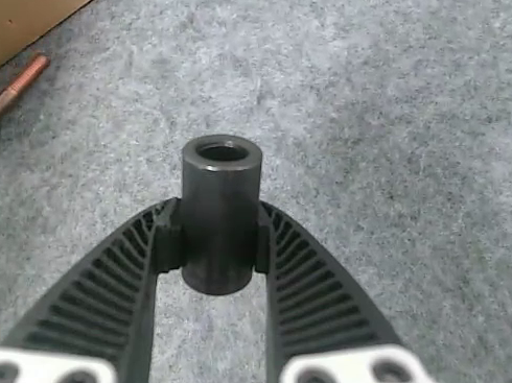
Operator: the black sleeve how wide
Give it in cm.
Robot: ~2.1cm
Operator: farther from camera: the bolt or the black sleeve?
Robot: the bolt
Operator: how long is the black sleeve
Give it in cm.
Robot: ~4.3cm
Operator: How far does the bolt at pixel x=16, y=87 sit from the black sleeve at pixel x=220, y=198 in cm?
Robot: ~22.0cm
